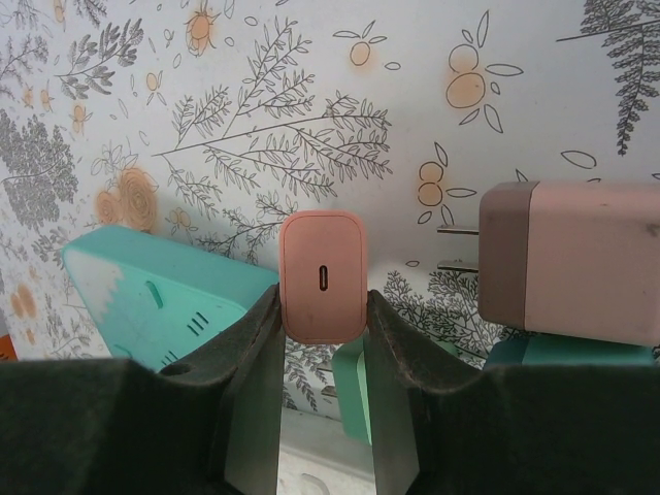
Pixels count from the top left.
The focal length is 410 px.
sideways offset of the salmon-pink plug @ (323, 276) from fingertips: left: 0.1 centimetres
